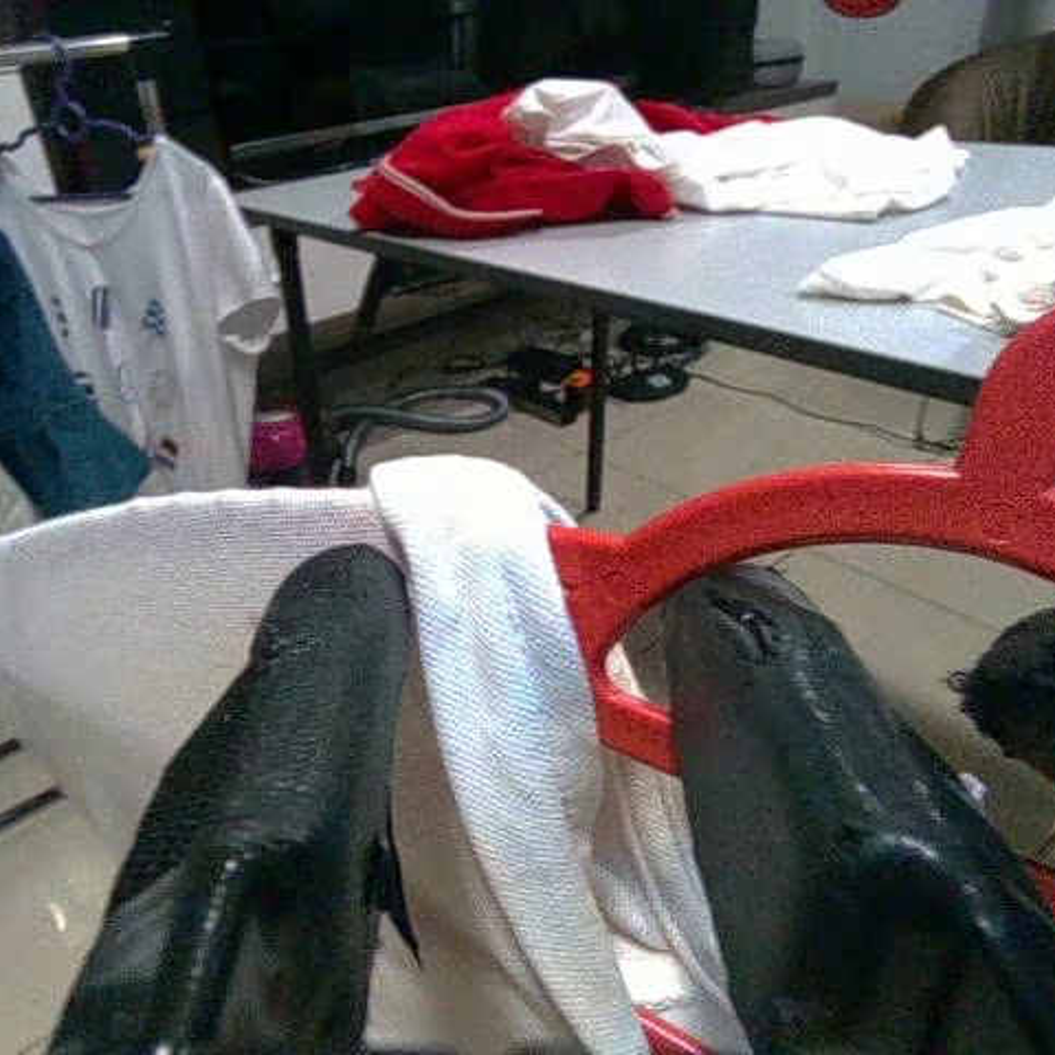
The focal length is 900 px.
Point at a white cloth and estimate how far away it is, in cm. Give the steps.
Position in the image: (809, 165)
Opposite edges: (513, 127), (951, 187)
Apparent size = √((951 − 513)² + (187 − 127)²) = 442 px
True size ≈ 38.9 cm
Depth = focal length × true size / apparent size = 900 × 38.9 / 442 = 79.2 cm
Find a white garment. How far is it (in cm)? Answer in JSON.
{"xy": [154, 286], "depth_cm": 97.5}
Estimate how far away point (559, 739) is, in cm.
10.4
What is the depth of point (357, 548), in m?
0.088
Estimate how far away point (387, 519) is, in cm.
10.4
